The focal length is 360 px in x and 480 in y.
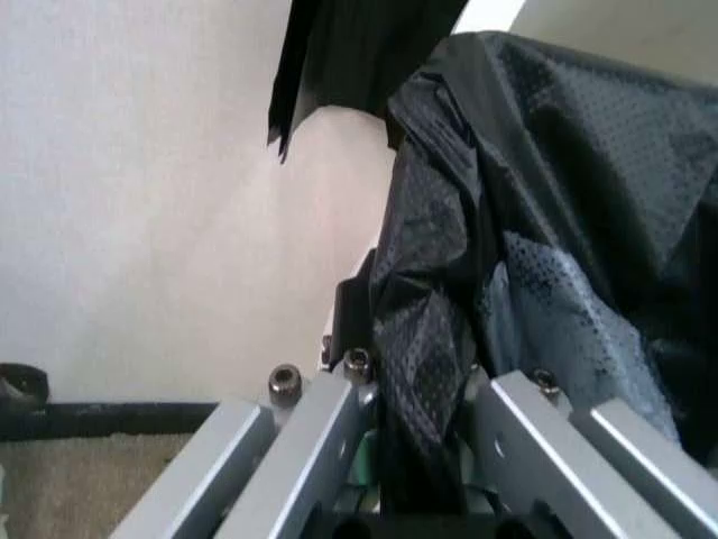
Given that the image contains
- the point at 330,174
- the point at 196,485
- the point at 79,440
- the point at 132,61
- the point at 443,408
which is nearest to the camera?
the point at 196,485

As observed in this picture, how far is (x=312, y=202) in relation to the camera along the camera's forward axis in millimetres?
380

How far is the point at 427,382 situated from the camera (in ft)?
0.294

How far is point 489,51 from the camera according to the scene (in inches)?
4.06

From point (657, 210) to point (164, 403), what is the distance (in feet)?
1.860

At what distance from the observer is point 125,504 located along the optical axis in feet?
1.535

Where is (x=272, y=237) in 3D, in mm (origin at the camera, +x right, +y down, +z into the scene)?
(-92, -28, 394)

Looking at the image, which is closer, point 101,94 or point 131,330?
point 101,94

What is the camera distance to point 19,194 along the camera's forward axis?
32.4cm

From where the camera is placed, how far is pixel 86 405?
48.4 cm

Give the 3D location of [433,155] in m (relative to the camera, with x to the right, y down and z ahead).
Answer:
(0.022, -0.025, 0.105)

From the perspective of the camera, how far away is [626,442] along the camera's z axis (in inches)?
2.79

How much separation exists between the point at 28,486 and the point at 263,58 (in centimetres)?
49.5

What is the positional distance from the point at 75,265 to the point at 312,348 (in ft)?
0.910

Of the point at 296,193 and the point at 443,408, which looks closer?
the point at 443,408

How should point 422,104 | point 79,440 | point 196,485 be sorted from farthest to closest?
1. point 79,440
2. point 422,104
3. point 196,485

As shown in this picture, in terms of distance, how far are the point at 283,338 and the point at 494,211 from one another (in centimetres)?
41.0

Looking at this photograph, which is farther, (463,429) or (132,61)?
(132,61)

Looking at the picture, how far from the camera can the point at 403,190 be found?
0.348 feet

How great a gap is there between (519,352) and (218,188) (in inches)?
12.47

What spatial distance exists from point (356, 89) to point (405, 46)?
0.050 metres

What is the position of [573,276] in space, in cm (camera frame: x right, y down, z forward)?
(5.8, 0.1, 9.6)

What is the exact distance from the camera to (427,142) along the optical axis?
4.16 inches
